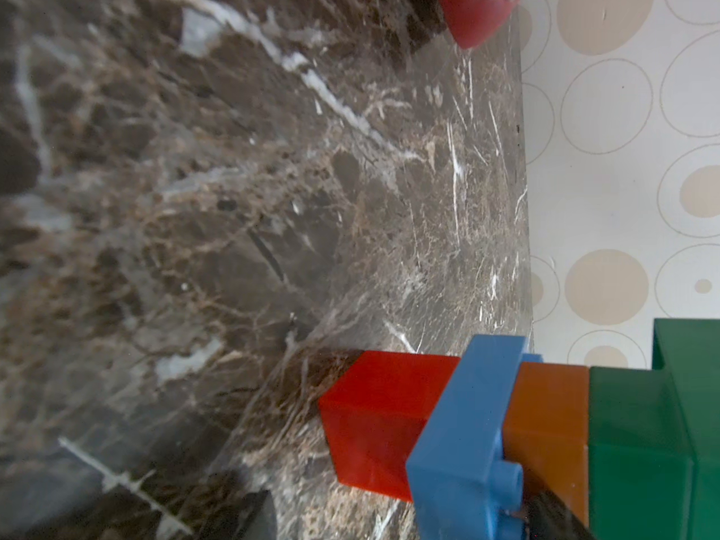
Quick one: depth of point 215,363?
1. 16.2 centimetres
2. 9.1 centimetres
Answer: 2
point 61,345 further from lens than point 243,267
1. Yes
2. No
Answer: 2
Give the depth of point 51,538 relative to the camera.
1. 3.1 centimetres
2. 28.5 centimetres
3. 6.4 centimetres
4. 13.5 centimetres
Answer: 3
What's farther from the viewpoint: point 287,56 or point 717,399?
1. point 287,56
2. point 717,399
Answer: 1
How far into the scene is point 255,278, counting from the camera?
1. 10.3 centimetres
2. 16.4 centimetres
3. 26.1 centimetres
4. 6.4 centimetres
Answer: 1
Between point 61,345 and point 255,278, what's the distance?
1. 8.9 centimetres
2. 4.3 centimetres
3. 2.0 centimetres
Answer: 2
